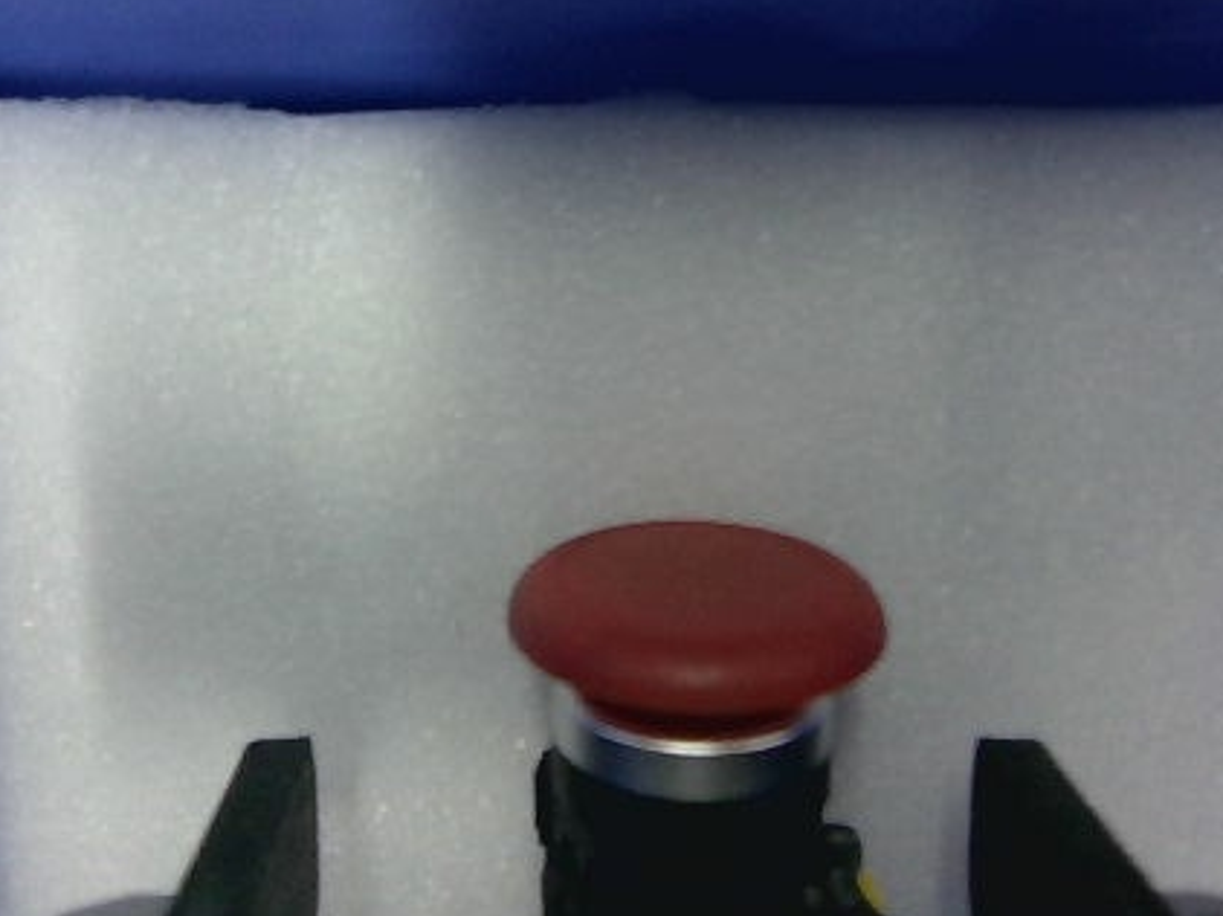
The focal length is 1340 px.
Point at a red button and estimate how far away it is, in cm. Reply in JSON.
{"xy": [685, 627], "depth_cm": 13.1}
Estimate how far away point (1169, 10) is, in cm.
14.1
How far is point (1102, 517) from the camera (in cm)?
16.0
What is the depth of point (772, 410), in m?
0.16
